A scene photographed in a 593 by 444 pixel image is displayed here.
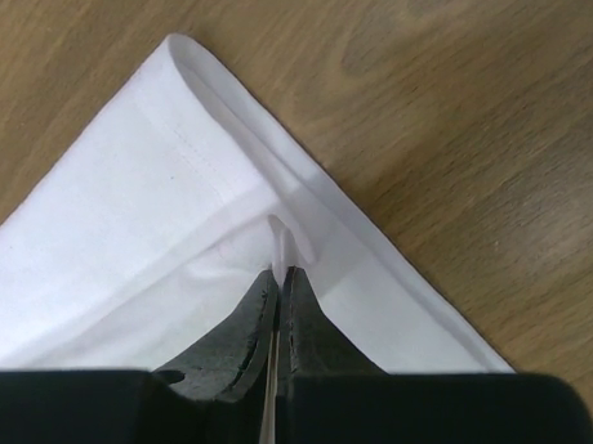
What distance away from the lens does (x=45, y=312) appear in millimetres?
208

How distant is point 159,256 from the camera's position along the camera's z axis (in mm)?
188

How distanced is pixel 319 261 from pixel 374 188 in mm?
32

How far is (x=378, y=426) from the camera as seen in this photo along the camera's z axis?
0.104 feet

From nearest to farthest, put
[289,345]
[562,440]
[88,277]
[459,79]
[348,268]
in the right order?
[562,440] → [289,345] → [459,79] → [348,268] → [88,277]

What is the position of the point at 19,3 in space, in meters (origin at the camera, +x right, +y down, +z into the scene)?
(-0.099, -0.079, 0.181)

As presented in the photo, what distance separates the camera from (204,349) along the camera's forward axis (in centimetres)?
8.8

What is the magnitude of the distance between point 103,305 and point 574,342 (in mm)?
170

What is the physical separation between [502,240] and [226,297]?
9.7 cm

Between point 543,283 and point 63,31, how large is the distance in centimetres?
18.4

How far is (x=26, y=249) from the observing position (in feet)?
0.663

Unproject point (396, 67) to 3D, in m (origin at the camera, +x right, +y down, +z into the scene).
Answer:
(0.031, -0.047, 0.155)

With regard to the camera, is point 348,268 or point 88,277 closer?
point 348,268

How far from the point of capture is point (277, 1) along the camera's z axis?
0.158 meters

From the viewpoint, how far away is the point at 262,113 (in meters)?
0.168

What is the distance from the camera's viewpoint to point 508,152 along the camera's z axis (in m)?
0.153

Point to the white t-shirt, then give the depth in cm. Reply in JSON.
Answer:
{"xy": [119, 238], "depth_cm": 19.0}

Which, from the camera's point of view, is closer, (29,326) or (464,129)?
(464,129)
